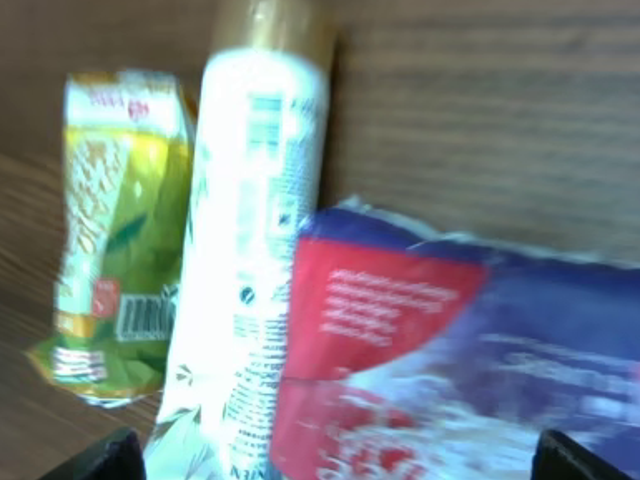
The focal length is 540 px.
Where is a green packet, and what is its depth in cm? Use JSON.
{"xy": [123, 249], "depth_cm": 20.9}
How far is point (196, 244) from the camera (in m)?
0.205
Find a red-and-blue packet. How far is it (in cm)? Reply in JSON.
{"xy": [506, 387], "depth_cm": 14.5}
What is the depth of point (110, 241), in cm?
20.5
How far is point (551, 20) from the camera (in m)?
0.204
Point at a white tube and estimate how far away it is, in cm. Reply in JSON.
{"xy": [236, 281], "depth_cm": 19.1}
